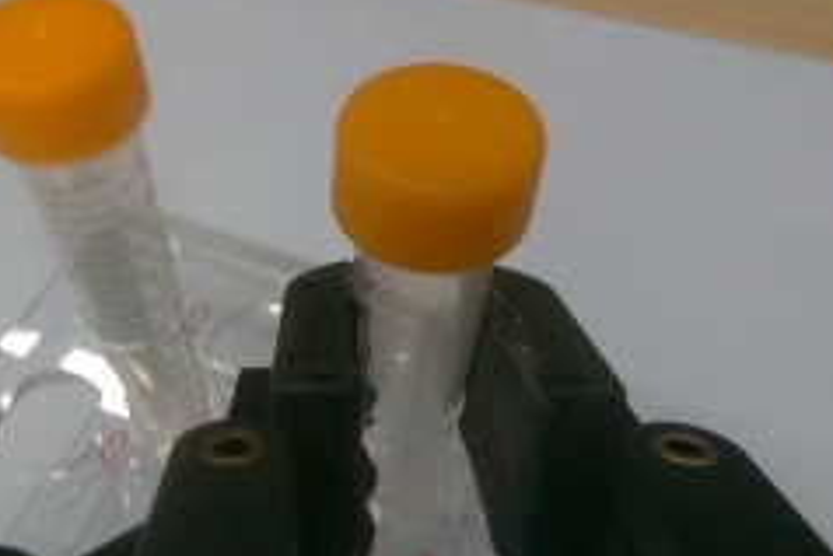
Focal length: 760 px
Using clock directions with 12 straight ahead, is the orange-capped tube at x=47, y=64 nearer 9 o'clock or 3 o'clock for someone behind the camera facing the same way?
9 o'clock
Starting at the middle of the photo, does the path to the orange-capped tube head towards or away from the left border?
towards
